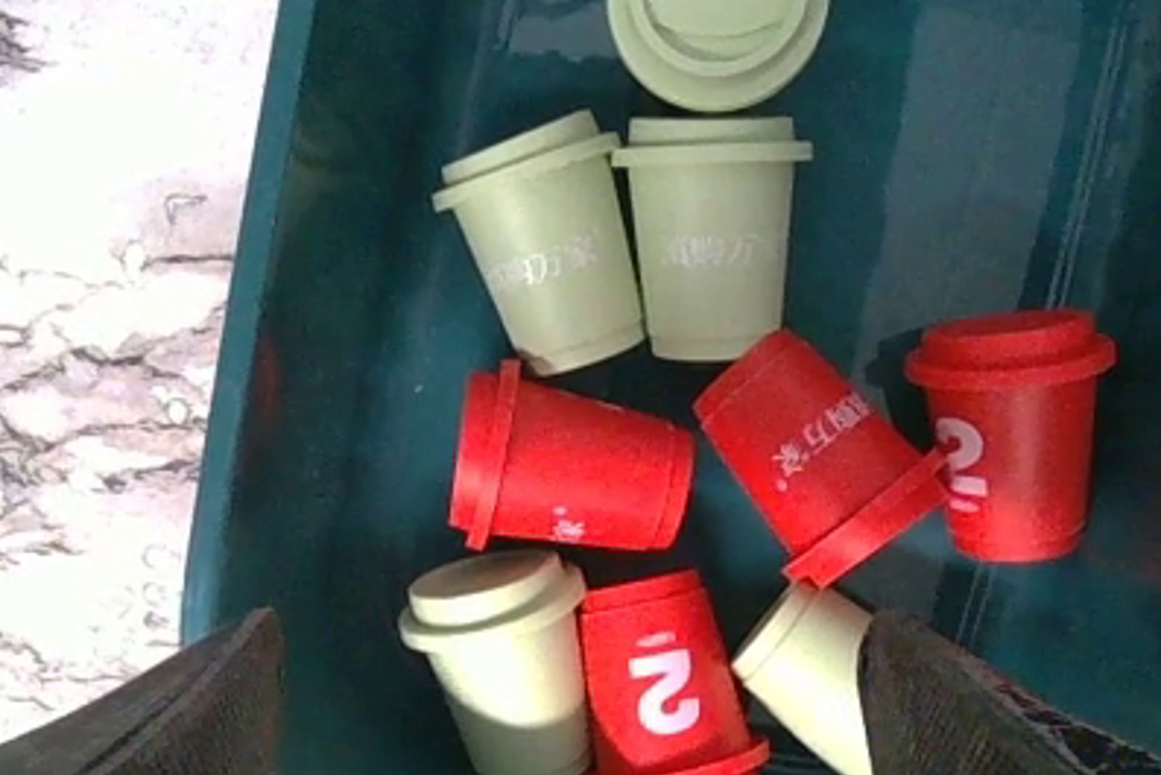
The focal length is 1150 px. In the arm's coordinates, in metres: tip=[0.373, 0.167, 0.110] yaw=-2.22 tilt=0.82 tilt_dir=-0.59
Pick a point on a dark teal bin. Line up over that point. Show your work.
Dark teal bin: pixel (1112, 80)
Going straight down, the gripper lands at: (580, 588)
Error right in the image ≈ 0.103 m
Error up in the image ≈ 0.099 m
Image right, in the arm's axes = (cos(yaw), sin(yaw)) = (cos(-2.22), sin(-2.22)) = (-0.605, -0.797)
Image up, in the arm's axes = (-sin(yaw), cos(yaw)) = (0.797, -0.605)
Move = error right × image right + error up × image up = 0.103 × (-0.605, -0.797) + 0.099 × (0.797, -0.605) = (0.017, -0.142) m
Target = tip + move = (0.373, 0.167) + (0.017, -0.142) = (0.390, 0.025) m
Length of the move = √(0.017² + (-0.142)²) = 0.143 m
Already lined up (within 0.02 m)? 0.143 ≥ 0.02, so no
